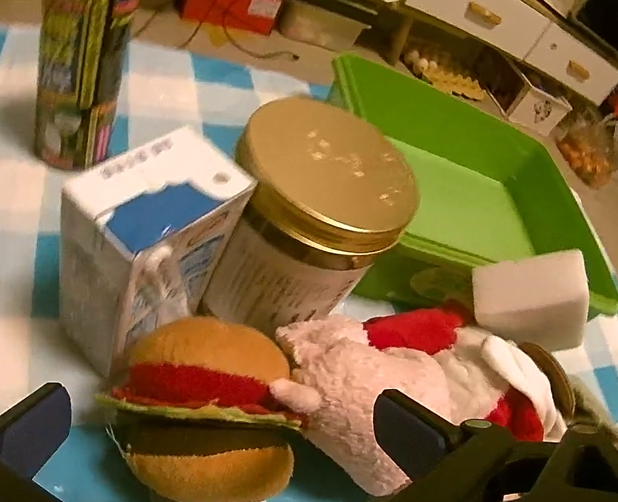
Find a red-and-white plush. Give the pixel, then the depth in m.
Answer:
(477, 363), 0.237 m

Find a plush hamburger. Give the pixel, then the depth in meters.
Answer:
[207,409], 0.157 meters

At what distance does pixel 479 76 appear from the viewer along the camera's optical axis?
1605 millimetres

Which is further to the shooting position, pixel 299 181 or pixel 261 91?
pixel 261 91

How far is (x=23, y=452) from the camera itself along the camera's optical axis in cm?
9.6

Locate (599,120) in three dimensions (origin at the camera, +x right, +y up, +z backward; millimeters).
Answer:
(1086, 484, -1534)

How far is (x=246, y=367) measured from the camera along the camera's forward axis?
0.566 ft

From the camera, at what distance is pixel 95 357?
211 mm

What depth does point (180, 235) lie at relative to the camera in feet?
0.54

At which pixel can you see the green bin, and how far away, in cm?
(470, 206), 44.7 cm

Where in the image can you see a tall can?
[83,68]

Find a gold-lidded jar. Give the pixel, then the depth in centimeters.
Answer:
(312, 232), 19.4 centimeters

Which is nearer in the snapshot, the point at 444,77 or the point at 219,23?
the point at 219,23

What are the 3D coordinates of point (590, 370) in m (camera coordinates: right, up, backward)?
(0.265, -0.103, -0.392)

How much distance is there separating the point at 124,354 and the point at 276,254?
0.08 metres

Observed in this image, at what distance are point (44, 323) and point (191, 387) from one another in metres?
0.11

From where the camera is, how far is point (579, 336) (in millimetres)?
286

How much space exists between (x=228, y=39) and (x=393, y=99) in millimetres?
791

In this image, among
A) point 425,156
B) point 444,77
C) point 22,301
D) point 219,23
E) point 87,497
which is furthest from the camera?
point 444,77

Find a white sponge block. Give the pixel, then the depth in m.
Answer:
[530, 296], 0.252 m

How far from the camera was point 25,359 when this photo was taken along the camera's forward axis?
0.669 feet

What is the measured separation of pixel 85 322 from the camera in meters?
0.20

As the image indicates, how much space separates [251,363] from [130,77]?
286mm
